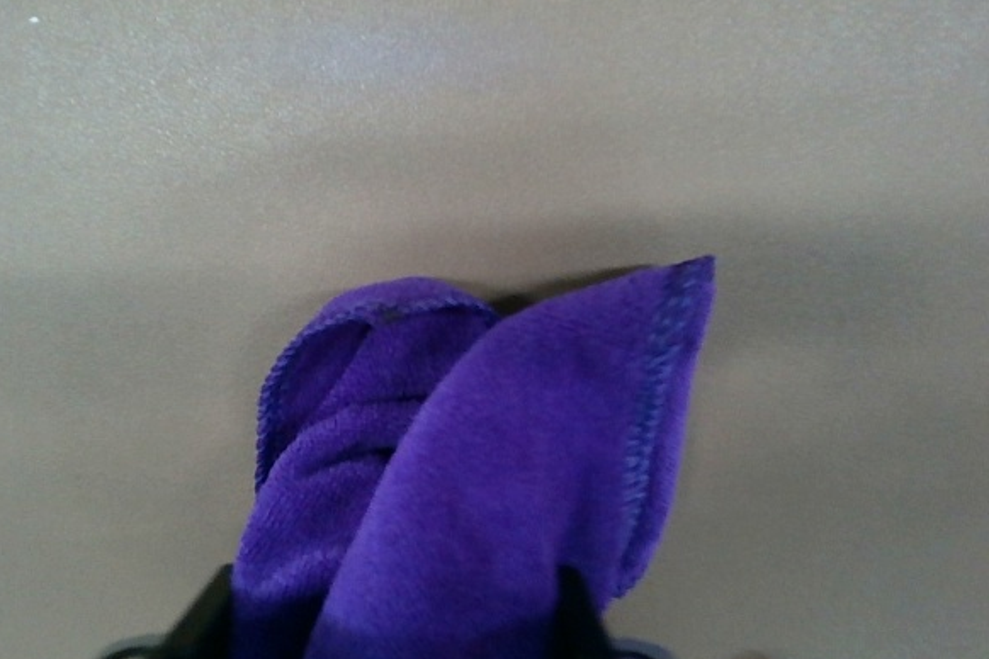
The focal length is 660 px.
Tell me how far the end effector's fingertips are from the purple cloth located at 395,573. about 2.2 inches
